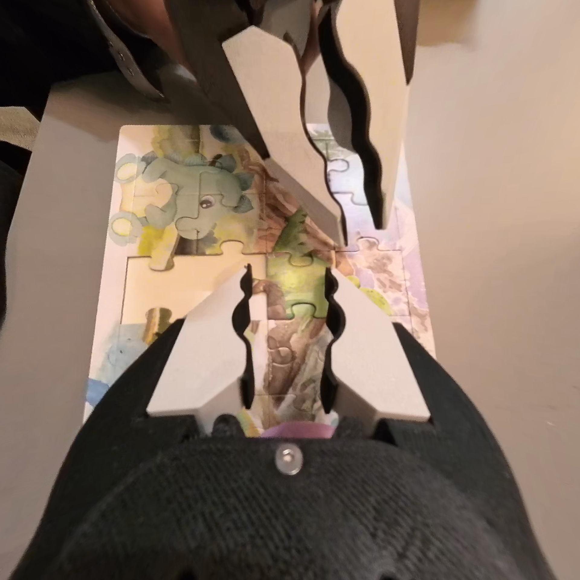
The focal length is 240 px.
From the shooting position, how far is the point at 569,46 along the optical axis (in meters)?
0.213

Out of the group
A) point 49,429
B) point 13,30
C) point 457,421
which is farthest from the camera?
point 13,30

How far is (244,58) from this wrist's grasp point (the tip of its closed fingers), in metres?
0.097

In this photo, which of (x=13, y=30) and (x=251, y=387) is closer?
(x=251, y=387)

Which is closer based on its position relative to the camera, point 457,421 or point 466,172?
point 457,421

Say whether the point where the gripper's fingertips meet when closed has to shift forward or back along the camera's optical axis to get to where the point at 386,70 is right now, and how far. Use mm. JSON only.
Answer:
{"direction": "back", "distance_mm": 51}

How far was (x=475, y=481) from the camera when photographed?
0.050 m

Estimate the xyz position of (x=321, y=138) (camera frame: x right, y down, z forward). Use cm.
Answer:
(2.4, -11.7, 18.8)

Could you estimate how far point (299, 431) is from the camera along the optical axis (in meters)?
0.145

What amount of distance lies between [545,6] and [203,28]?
13.36 inches

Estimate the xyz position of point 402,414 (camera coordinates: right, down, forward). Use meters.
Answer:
(0.029, 0.032, 0.062)

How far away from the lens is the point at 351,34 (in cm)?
9.4

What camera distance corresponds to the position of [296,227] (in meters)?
0.172

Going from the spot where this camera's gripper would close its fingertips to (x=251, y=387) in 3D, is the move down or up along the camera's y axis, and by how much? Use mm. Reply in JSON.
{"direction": "down", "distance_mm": 46}

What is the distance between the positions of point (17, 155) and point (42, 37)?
12.7cm

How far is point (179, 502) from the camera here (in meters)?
0.044

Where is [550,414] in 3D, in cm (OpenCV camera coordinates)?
(16.2, 7.7, 15.1)

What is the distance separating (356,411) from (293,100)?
118 millimetres

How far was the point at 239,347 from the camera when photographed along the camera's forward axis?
0.080 m

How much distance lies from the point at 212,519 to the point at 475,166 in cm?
25.2

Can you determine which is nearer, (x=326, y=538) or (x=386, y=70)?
(x=326, y=538)

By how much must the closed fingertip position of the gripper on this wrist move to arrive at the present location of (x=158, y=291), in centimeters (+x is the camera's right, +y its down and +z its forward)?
(-8.7, 1.5, 0.9)

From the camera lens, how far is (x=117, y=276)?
16.3 cm

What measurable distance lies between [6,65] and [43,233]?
0.136m

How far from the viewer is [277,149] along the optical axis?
108 mm

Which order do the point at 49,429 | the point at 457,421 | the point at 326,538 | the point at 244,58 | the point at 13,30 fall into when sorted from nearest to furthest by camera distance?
1. the point at 326,538
2. the point at 457,421
3. the point at 244,58
4. the point at 49,429
5. the point at 13,30

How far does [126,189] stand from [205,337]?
0.156 meters
